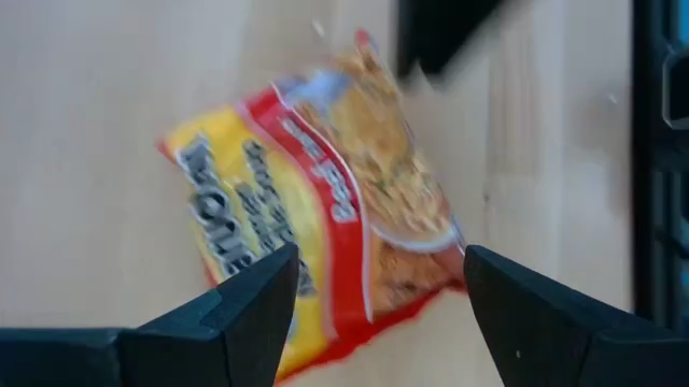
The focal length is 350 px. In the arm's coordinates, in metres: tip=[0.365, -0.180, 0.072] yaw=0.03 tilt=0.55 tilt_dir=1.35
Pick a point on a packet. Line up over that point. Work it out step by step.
Packet: pixel (322, 194)
Spot straight below the gripper: (355, 258)
Offset right in the image ≈ -0.015 m
Offset up in the image ≈ 0.027 m
Image right, in the arm's axes = (cos(yaw), sin(yaw)) = (cos(0.03), sin(0.03)) = (1.000, 0.030)
Image up, in the arm's axes = (-sin(yaw), cos(yaw)) = (-0.030, 1.000)
Move = offset right · image right + offset up · image up = -0.015 · (1.000, 0.030) + 0.027 · (-0.030, 1.000) = (-0.016, 0.027) m
New position = tip + move = (0.365, -0.180) + (-0.016, 0.027) = (0.349, -0.153) m
Distance to move = √((-0.016)² + 0.027²) = 0.031 m
Lined up before moving (within 0.02 m)? 0.031 ≥ 0.02, so no
